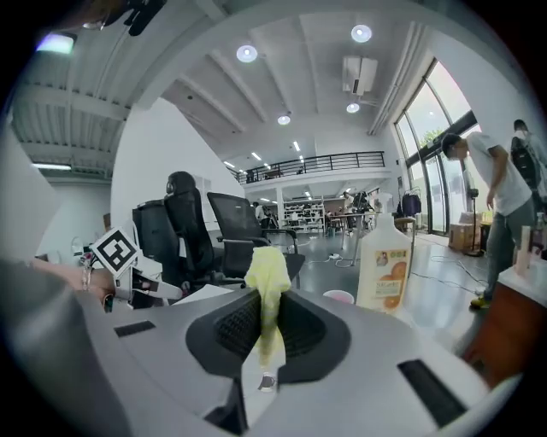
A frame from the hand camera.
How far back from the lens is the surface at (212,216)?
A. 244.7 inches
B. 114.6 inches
B
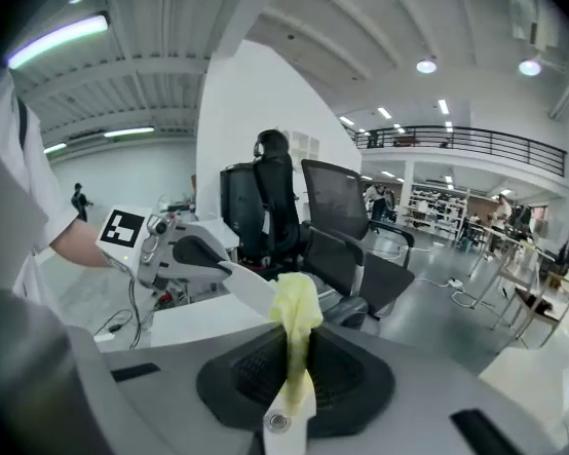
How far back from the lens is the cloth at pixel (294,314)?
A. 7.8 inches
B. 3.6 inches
B
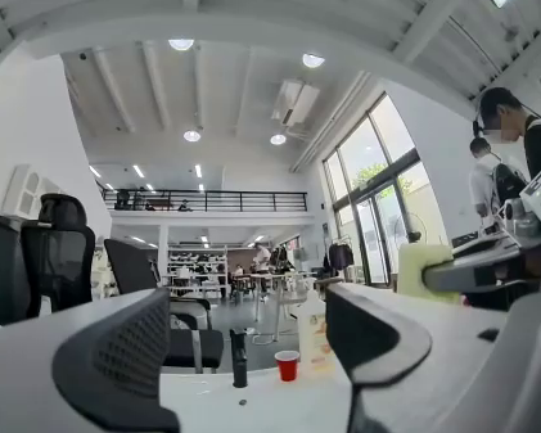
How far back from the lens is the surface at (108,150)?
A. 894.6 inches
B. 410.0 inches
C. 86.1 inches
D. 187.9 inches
D
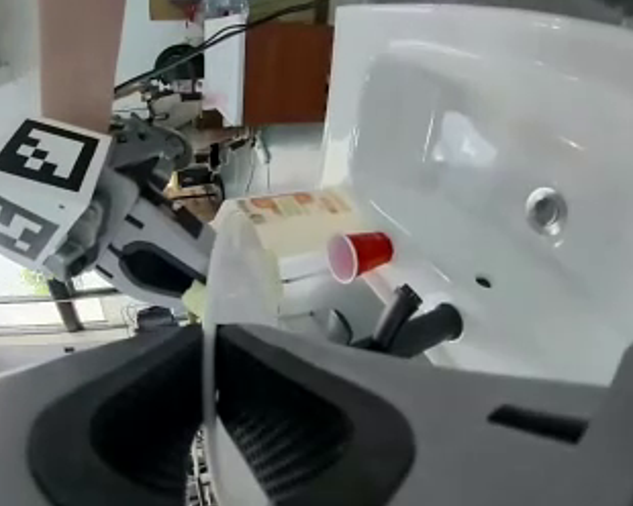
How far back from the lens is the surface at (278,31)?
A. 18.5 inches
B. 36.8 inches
B
